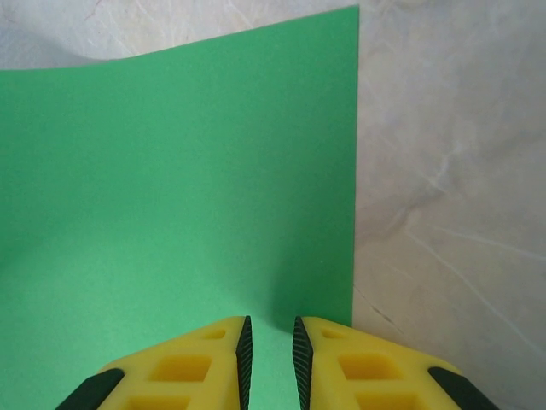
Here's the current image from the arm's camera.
1. What's the depth of point 312,173 in this frame? Give it in cm. Number only.
7.8
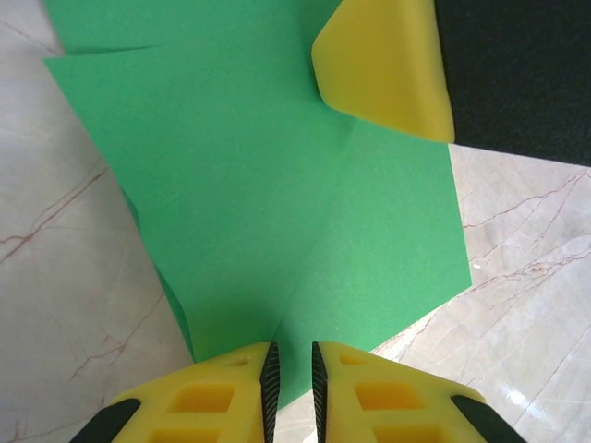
2. What's the depth of point 168,298 in this frame? Give it in cm. Number only.
8.1
